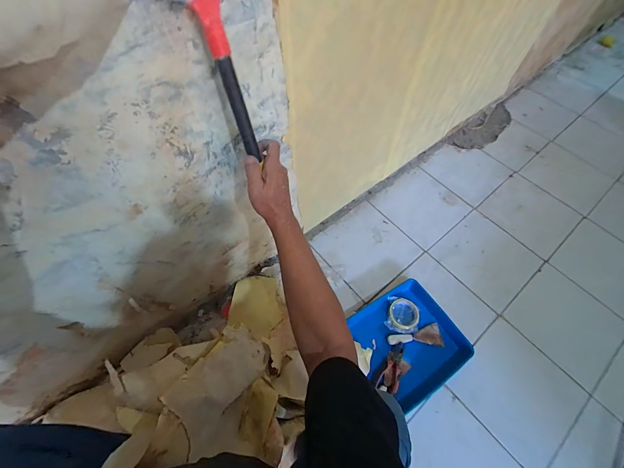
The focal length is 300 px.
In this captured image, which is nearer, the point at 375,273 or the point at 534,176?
the point at 375,273

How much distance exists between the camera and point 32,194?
0.396 m

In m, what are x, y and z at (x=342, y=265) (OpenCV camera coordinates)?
(0.110, 0.113, 1.053)

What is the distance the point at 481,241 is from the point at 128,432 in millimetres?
1179

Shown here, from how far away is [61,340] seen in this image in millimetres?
622

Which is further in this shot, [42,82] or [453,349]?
[453,349]

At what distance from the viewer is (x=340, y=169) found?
89.1 centimetres

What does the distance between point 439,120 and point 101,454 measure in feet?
4.519

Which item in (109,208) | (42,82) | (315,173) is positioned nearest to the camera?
(42,82)

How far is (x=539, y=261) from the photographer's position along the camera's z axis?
1.074m

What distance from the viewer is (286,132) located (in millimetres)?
620

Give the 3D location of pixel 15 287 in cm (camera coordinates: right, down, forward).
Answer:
(-45.4, 8.2, 46.7)

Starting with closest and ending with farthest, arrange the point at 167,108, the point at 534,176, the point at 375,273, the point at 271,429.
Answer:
the point at 167,108 → the point at 271,429 → the point at 375,273 → the point at 534,176

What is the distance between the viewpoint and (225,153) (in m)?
0.553

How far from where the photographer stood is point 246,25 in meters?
0.424

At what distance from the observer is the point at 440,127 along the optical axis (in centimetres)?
125.5

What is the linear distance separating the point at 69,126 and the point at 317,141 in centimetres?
47.2

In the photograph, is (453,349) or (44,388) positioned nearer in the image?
(44,388)

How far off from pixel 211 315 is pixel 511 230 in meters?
1.230

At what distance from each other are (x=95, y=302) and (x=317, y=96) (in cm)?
60.7

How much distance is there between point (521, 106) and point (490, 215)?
2.777 feet

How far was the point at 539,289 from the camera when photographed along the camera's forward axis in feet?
3.606

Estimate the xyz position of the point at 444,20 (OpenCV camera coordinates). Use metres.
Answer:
(0.328, -0.528, 0.738)
